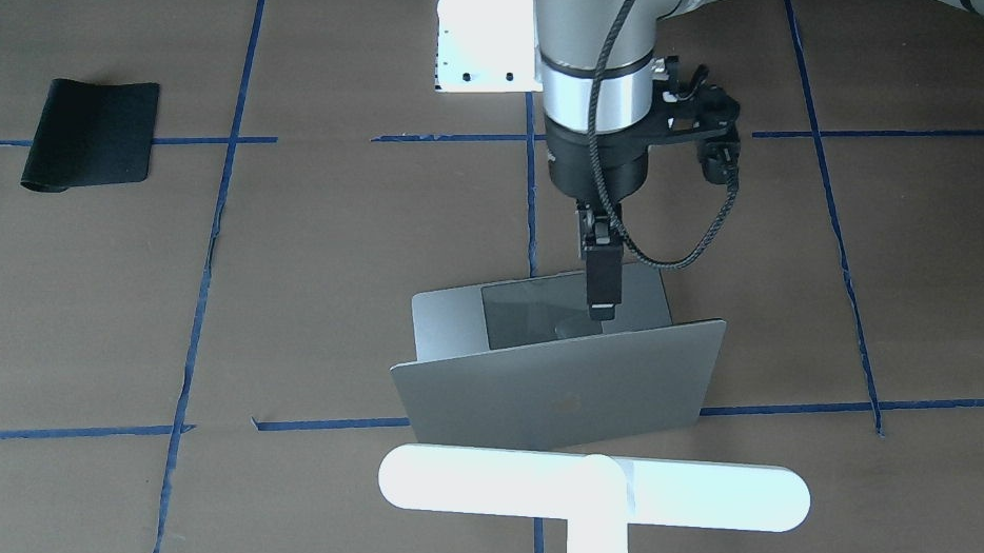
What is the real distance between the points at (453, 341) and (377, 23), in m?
0.532
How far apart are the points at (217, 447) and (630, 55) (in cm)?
64.2
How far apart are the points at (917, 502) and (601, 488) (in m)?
0.523
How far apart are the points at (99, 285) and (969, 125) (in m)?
1.171
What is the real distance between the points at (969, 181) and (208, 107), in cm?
105.3
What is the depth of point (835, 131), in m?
1.023
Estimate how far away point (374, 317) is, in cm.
87.8
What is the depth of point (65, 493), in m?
0.779
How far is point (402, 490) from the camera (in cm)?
46.0
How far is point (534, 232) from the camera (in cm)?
93.2
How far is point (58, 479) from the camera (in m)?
0.785
